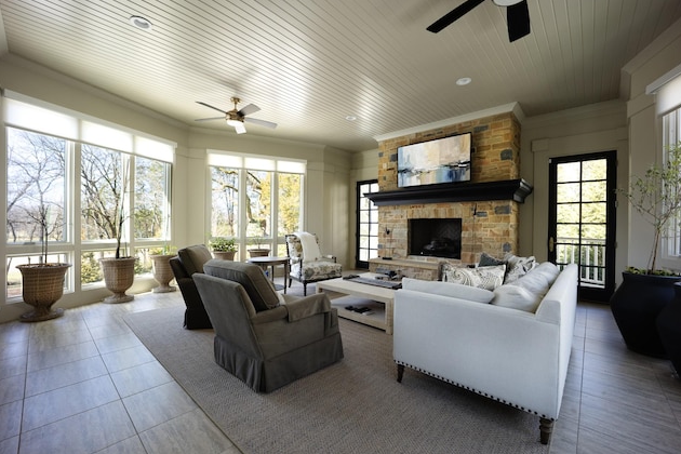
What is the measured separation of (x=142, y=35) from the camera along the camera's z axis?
296 cm

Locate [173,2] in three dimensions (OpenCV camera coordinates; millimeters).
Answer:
(-1397, -1875, 2517)

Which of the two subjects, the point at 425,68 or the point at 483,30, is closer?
the point at 483,30

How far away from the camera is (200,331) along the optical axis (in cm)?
332

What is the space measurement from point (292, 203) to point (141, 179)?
9.74 feet

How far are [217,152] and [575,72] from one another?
586 cm

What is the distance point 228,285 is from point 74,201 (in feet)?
12.3

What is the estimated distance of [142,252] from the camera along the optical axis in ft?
17.0

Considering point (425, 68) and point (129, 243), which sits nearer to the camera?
point (425, 68)

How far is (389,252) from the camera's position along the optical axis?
5.97m

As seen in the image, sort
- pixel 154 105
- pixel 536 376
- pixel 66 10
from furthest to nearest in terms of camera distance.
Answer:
pixel 154 105 > pixel 66 10 > pixel 536 376

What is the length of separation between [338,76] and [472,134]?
253cm

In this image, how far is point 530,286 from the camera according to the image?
6.57ft

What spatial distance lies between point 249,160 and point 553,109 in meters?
5.63

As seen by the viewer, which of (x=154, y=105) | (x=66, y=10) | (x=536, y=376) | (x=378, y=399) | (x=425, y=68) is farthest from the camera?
(x=154, y=105)

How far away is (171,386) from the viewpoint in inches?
86.4

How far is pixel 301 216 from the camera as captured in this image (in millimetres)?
7095

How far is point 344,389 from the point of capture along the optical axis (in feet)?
7.01

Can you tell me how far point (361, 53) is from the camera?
327cm

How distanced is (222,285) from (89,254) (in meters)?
3.75

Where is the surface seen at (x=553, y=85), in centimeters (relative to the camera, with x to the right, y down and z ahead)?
(284, -188, 398)

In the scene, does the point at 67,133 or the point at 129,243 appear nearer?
the point at 67,133

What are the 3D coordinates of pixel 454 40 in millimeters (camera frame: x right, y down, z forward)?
(1142, -1867, 3002)
